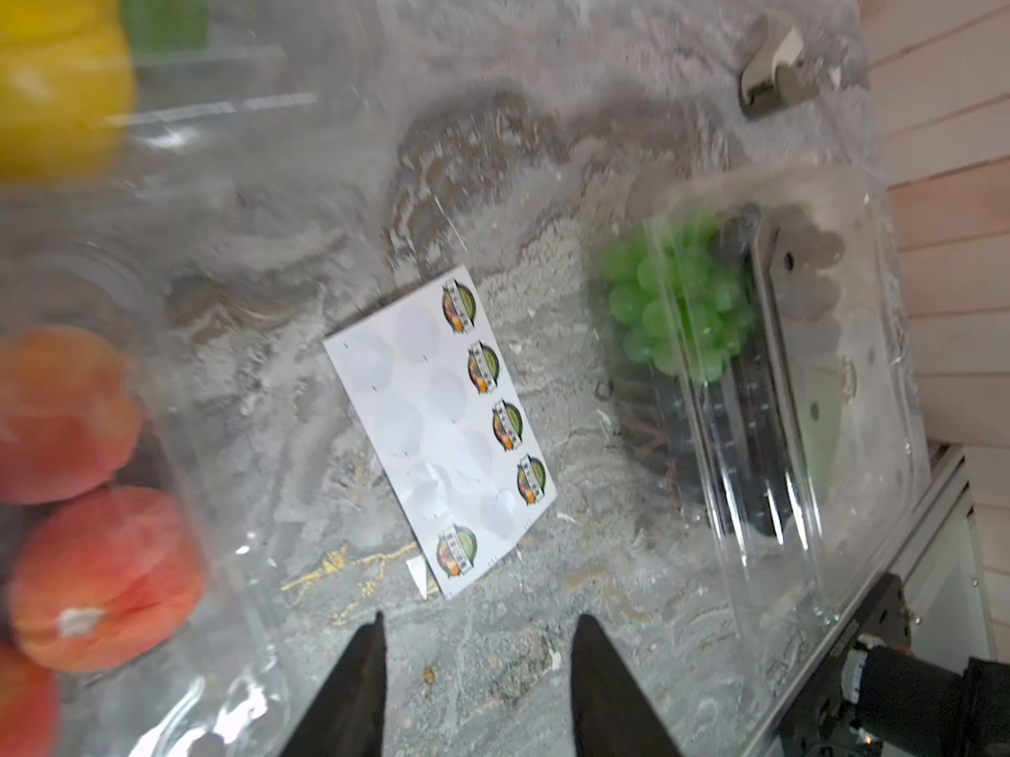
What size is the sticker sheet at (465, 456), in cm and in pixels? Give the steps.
Actual size ≈ 12.0 cm
Endpoints: (393, 302), (510, 553)
Size in pixels = sqrt((510 - 393)^2 + (553 - 302)^2) = 277 px
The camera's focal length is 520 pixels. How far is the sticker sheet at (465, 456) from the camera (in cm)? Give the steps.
Distance = focal length * actual size / size in pixels = 520 * 12.0 / 277 = 22.5 cm
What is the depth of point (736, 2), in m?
0.358
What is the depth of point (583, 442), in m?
0.272
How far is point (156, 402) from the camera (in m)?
0.172
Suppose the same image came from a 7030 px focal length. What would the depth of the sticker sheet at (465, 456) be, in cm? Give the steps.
Distance = focal length * actual size / size in pixels = 7030 * 12.0 / 277 = 304.5 cm
